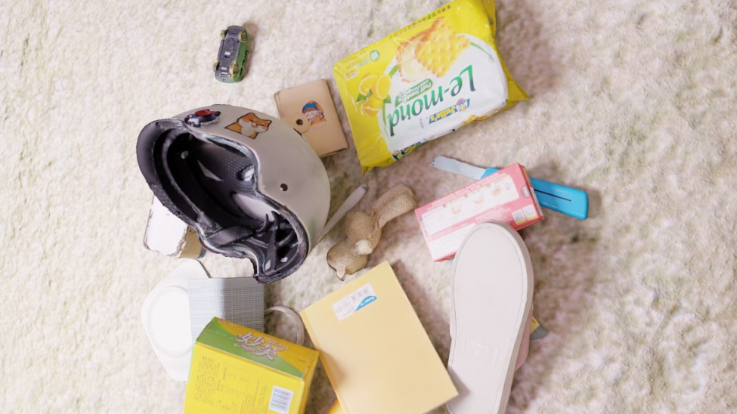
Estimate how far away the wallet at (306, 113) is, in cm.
100.4
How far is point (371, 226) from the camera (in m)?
0.919
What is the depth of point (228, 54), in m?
1.066
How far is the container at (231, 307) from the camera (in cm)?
102.2
